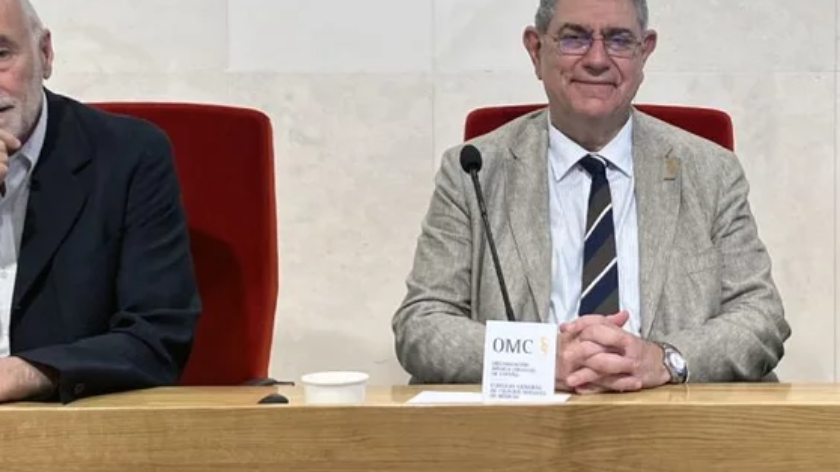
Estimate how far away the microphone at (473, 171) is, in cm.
225.0
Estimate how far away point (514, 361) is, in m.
1.841
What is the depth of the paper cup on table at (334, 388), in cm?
184.2
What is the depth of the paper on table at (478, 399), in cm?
187.2
